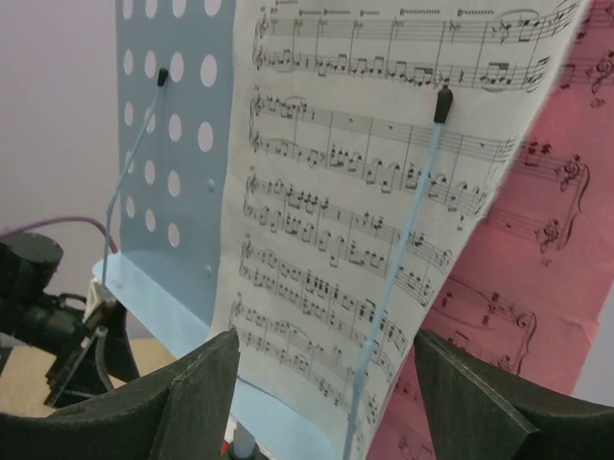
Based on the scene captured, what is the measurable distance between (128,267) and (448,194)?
1.102ft

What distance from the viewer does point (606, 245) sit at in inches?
4.97

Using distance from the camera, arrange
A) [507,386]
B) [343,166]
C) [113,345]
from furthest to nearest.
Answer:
[113,345]
[343,166]
[507,386]

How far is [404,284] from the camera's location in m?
0.18

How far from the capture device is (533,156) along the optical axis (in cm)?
13.8

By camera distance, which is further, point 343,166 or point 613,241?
point 343,166

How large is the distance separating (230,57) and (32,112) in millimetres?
609

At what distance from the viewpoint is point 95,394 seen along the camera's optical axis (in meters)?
0.50

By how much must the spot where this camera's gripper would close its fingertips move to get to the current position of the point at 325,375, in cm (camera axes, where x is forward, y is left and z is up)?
(7.5, -0.3, -4.0)

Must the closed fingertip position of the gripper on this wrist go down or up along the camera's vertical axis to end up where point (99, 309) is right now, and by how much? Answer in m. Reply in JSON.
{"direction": "down", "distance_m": 0.057}

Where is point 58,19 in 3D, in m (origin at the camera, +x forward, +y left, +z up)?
(0.661, 0.381, 0.323)

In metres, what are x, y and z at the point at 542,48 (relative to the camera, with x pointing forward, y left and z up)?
(0.132, -0.078, 0.060)

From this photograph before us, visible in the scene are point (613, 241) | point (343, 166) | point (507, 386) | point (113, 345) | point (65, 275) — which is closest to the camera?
point (507, 386)

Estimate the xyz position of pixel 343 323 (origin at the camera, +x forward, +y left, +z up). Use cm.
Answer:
(21.1, -1.9, -4.8)

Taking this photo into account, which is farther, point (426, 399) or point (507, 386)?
point (426, 399)

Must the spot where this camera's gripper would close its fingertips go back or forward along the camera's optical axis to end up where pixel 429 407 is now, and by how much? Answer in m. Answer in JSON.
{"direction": "back", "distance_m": 0.023}

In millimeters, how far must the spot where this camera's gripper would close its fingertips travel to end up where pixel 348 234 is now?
69

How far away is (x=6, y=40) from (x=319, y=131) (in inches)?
26.90

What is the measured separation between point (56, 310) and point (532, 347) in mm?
531

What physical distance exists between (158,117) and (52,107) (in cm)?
49.8

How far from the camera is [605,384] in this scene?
45.7cm

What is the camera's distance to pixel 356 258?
0.661 ft

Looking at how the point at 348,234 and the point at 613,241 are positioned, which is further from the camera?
the point at 348,234

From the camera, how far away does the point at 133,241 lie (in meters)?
0.41

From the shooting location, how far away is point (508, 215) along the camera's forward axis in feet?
0.48

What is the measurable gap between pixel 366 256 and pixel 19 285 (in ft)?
1.49

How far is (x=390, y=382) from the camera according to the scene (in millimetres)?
189
